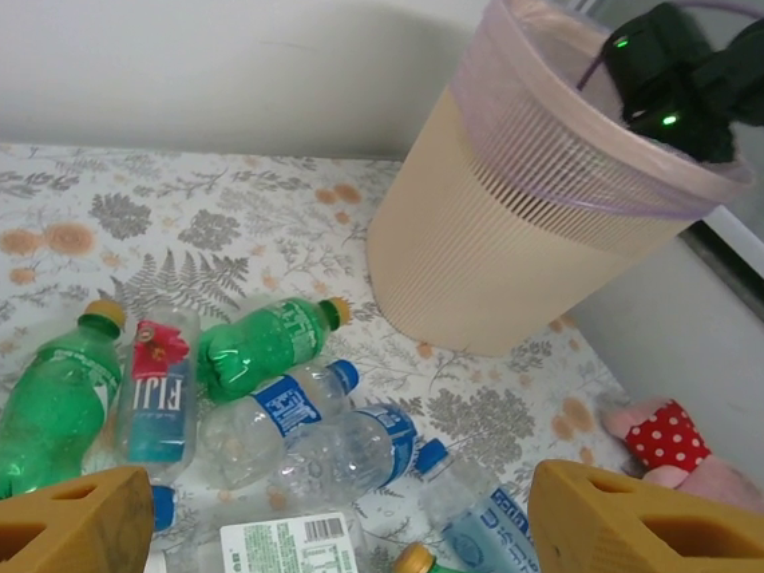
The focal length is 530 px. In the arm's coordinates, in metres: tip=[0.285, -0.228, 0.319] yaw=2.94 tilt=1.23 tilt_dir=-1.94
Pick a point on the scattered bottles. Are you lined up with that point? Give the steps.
Scattered bottles: pixel (266, 348)
Going straight down, the gripper lands: below the picture
Offset right in the picture ≈ 0.052 m
Offset up in the picture ≈ 0.224 m
Picture right, in the arm's axes = (cos(yaw), sin(yaw)) = (cos(2.94), sin(2.94)) = (-0.980, 0.200)
Picture up, in the arm's axes = (-sin(yaw), cos(yaw)) = (-0.200, -0.980)
Move = offset right * picture right + offset up * picture up = 0.052 * (-0.980, 0.200) + 0.224 * (-0.200, -0.980) = (-0.096, -0.209) m
Goal = tip + move = (0.285, -0.228) + (-0.096, -0.209) = (0.189, -0.437) m
Length of the move = sqrt((-0.096)^2 + (-0.209)^2) = 0.230 m
Lined up (within 0.02 m)? 0.230 >= 0.02, so no
